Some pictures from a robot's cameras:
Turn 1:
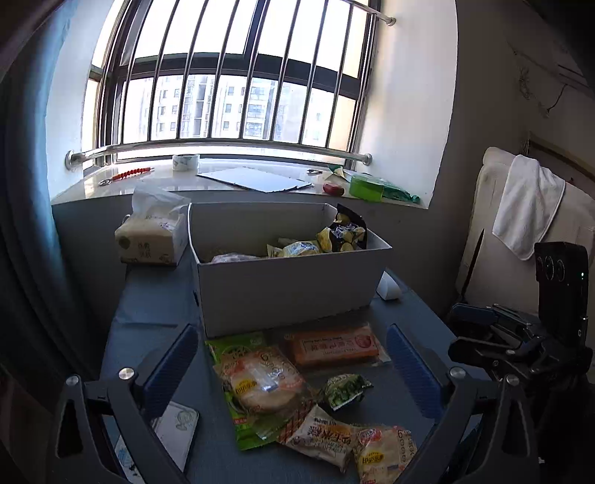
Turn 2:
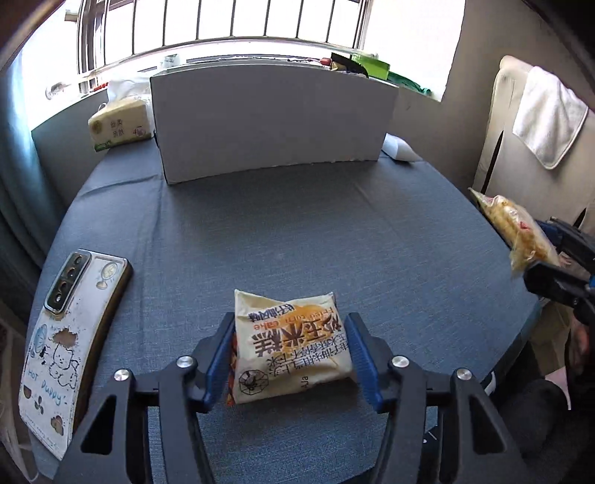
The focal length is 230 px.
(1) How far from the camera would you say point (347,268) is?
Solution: Around 16.5 centimeters
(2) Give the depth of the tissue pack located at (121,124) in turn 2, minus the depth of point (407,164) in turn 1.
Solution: -52.9 centimeters
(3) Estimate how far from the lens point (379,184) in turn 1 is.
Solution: Around 59.9 centimeters
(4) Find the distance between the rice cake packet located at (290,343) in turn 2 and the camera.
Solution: Around 10.2 centimeters
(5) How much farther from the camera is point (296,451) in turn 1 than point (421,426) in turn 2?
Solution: 12.5 centimeters
